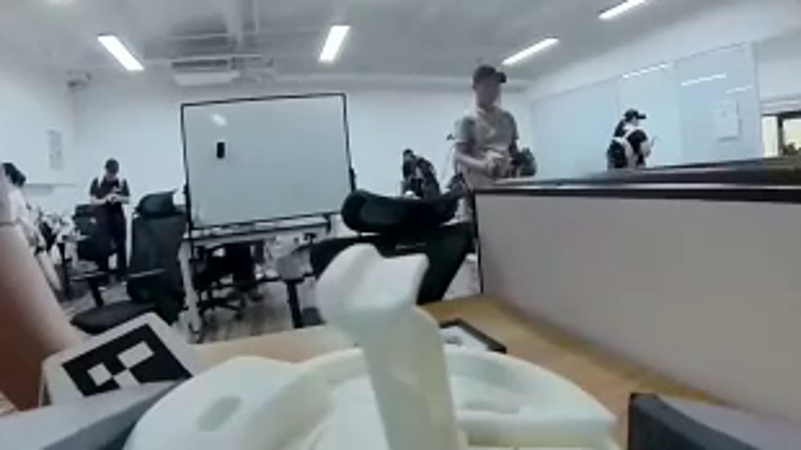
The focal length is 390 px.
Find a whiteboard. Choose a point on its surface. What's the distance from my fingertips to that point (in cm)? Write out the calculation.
Where the fingertips would meet: at (388, 395), depth ≈ 10.7 cm
Whiteboard: at (264, 159), depth ≈ 272.6 cm
Forward = object depth - fingertip depth = 272.6 - 10.7 = 261.9 cm
Right of the fingertips ≈ -107.2 cm
Down from the fingertips ≈ -43.6 cm
Distance = sqrt(forward^2 + right^2 + down^2) = sqrt(261.9^2 + (-107.2)^2 + (-43.6)^2) = 286.3 cm
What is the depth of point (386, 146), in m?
6.261
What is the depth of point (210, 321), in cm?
303.4
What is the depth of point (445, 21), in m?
6.117
